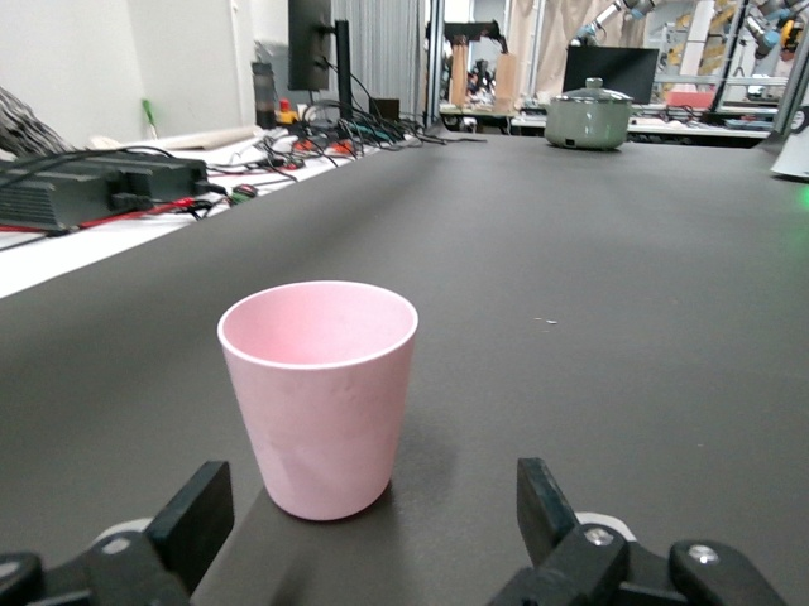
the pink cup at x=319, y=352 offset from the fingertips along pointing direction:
74 millimetres
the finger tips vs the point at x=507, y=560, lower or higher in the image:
higher
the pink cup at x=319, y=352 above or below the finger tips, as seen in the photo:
above
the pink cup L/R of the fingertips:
left
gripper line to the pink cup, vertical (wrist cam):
35 millimetres up
